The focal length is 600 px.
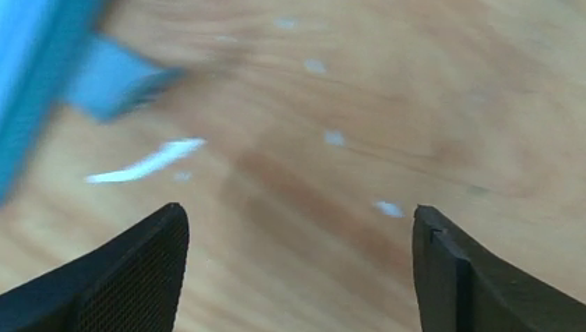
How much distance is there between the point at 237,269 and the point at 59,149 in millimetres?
63

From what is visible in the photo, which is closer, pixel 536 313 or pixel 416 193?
pixel 536 313

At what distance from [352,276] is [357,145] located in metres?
0.041

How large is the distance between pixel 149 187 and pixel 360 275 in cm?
6.8

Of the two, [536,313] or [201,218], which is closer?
[536,313]

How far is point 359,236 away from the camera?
0.178m

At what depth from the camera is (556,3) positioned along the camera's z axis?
0.519 feet

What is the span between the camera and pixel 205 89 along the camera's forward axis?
170 mm

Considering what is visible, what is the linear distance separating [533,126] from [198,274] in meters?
0.108

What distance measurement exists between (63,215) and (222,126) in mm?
56

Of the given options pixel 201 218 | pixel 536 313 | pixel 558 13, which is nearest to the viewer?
pixel 536 313

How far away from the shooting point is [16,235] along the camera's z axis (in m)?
0.185

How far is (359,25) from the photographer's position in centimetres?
16.3

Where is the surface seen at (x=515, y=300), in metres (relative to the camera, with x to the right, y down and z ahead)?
(0.032, 0.020, 0.086)

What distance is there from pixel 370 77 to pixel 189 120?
5.3 cm

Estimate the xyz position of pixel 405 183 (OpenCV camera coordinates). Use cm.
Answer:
(3.3, 0.5, 17.3)

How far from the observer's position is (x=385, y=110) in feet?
0.553

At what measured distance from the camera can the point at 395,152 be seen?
0.562 feet

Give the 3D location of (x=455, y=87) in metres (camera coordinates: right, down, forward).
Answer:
(0.046, -0.022, 0.166)

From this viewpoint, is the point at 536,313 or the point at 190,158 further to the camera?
the point at 190,158

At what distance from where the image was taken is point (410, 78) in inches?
6.53

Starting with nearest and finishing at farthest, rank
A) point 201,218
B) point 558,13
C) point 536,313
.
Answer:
point 536,313, point 558,13, point 201,218

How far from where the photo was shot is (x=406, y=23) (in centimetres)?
16.2
